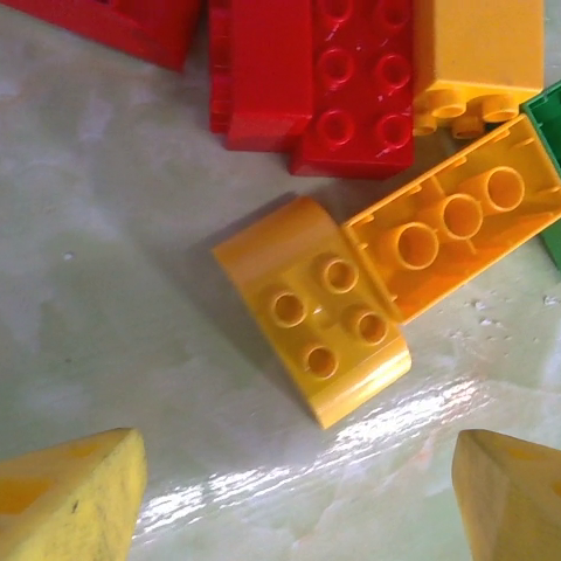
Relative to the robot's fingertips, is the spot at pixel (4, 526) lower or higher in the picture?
Lower.
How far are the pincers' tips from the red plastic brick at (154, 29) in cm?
10.1 cm.
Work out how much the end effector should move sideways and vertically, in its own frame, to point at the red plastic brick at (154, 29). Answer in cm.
Left: 3.7 cm and up: 7.2 cm.
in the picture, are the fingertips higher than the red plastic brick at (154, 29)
No.
